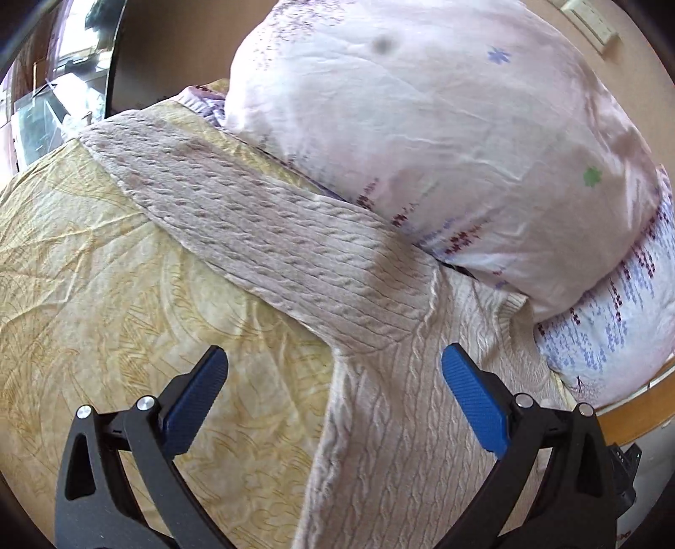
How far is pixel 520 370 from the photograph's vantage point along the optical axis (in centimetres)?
27.8

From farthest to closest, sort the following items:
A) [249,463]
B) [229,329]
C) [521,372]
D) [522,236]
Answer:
[521,372] → [522,236] → [229,329] → [249,463]

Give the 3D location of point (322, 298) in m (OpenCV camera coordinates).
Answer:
(-0.009, 0.016, 0.182)

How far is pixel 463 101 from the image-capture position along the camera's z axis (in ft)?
0.493

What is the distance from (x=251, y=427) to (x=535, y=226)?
278mm

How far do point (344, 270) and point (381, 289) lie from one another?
36 millimetres

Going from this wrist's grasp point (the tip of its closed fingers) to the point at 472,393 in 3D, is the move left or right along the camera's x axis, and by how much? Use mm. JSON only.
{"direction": "right", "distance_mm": 51}

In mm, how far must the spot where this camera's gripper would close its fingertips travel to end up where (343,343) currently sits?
40

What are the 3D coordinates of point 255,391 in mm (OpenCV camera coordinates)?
(-46, 67, 133)

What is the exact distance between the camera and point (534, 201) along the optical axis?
6.82 inches

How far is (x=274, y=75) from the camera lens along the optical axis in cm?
19.6

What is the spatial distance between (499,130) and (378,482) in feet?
0.879

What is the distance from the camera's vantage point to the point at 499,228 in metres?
0.207

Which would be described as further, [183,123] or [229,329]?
[183,123]

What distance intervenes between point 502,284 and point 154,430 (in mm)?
322

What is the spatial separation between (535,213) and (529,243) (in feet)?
0.115

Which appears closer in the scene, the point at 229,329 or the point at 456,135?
the point at 229,329

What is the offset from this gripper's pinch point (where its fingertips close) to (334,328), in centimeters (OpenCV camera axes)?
(0.0, 0.0, 4.1)

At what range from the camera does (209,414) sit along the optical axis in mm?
113

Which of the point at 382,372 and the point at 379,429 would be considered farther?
the point at 382,372

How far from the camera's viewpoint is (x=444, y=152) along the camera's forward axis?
0.593 ft

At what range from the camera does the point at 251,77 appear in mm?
210

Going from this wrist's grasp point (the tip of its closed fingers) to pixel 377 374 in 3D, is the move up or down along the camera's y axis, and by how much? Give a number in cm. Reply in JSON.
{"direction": "down", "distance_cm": 3.4}

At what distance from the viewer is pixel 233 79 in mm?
228

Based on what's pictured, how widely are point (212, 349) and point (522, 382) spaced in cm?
37.2

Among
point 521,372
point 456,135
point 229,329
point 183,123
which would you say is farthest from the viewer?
point 521,372

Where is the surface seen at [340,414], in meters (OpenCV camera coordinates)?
(0.003, 0.084, 0.141)
